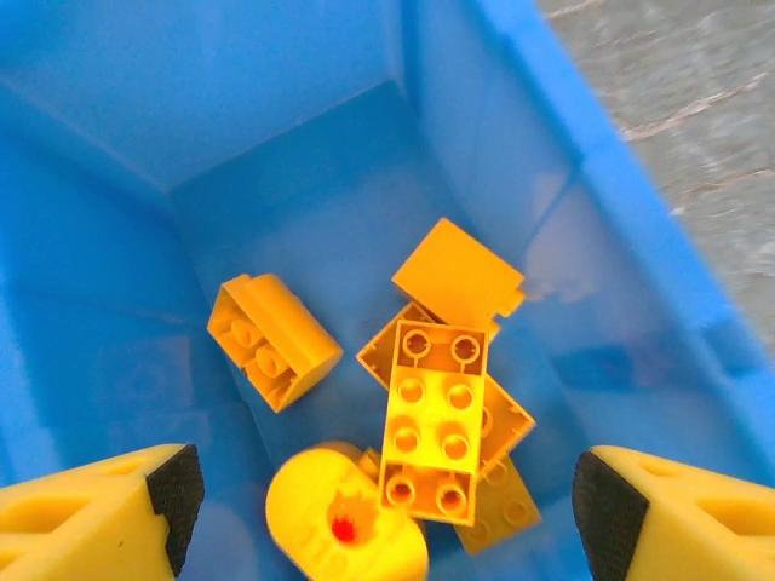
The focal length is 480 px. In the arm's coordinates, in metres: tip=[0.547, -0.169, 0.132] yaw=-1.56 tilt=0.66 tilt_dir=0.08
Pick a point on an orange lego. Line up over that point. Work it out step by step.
Orange lego: pixel (262, 326)
Where the gripper would land: (401, 437)
Error right in the picture ~ -0.053 m
Error up in the picture ~ 0.040 m
Picture right, in the arm's axes = (cos(yaw), sin(yaw)) = (cos(-1.56), sin(-1.56)) = (0.011, -1.000)
Picture up, in the arm's axes = (-sin(yaw), cos(yaw)) = (1.000, 0.011)
Move = error right * picture right + error up * picture up = -0.053 * (0.011, -1.000) + 0.040 * (1.000, 0.011) = (0.039, 0.053) m
Target = tip + move = (0.547, -0.169) + (0.039, 0.053) = (0.586, -0.116) m
Length of the move = sqrt(0.039**2 + 0.053**2) = 0.066 m
Lined up before moving (within 0.02 m)? 0.066 >= 0.02, so no
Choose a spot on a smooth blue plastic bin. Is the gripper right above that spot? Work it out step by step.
Smooth blue plastic bin: pixel (195, 144)
Where the gripper would land: (401, 437)
Error right in the picture ~ -0.090 m
Error up in the picture ~ 0.123 m
Picture right, in the arm's axes = (cos(yaw), sin(yaw)) = (cos(-1.56), sin(-1.56)) = (0.011, -1.000)
Picture up, in the arm's axes = (-sin(yaw), cos(yaw)) = (1.000, 0.011)
Move = error right * picture right + error up * picture up = -0.090 * (0.011, -1.000) + 0.123 * (1.000, 0.011) = (0.122, 0.091) m
Target = tip + move = (0.547, -0.169) + (0.122, 0.091) = (0.669, -0.078) m
Length of the move = sqrt(0.122**2 + 0.091**2) = 0.152 m
Lined up (within 0.02 m)? 0.152 >= 0.02, so no
